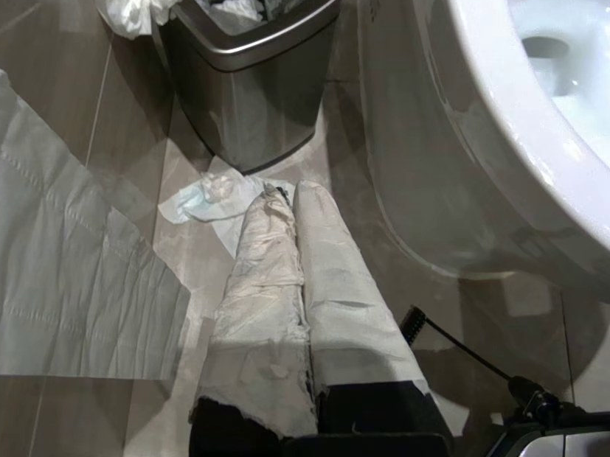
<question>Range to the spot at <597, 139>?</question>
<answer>53.9 cm</answer>
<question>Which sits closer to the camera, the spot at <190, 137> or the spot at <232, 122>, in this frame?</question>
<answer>The spot at <232, 122></answer>
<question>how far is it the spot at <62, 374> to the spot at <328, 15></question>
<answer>45.6 cm</answer>
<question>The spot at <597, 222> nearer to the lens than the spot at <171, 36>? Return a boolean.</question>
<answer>True</answer>
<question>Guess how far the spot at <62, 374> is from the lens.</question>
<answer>22.4 cm</answer>
